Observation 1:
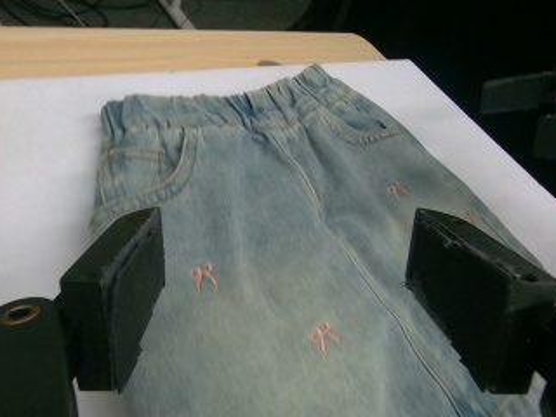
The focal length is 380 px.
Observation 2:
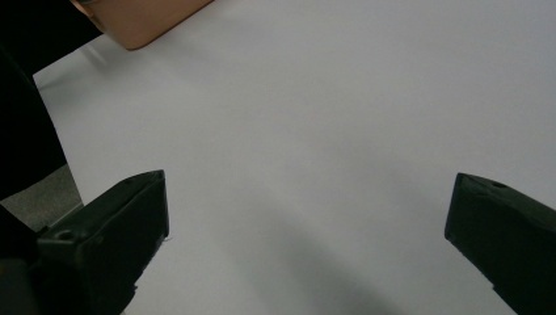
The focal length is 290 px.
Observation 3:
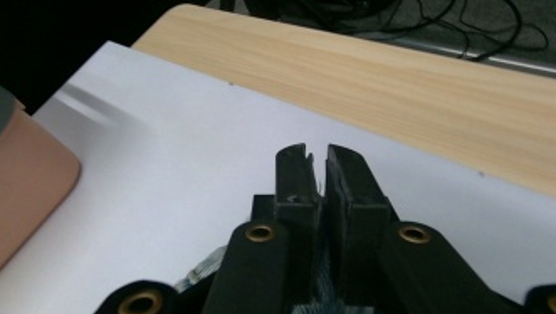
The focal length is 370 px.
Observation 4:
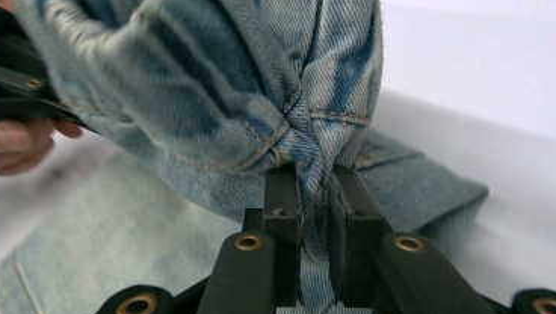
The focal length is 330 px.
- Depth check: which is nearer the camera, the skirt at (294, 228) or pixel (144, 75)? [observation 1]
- the skirt at (294, 228)
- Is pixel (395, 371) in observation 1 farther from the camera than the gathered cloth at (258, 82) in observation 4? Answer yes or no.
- yes
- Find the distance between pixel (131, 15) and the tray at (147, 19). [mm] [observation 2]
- 21 millimeters
